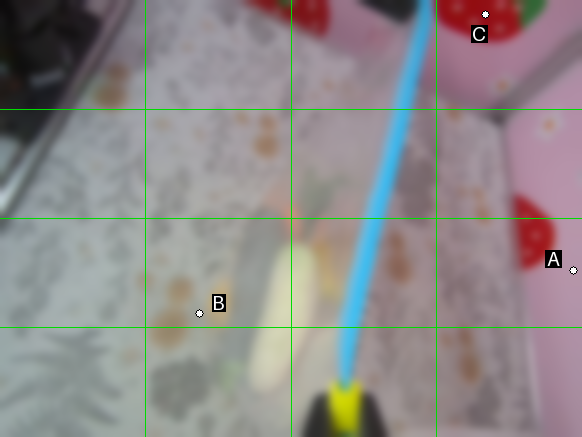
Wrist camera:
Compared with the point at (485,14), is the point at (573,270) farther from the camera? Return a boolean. false
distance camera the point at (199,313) Looks like 40.0 cm.
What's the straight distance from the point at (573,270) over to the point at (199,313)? approx 57.2 cm
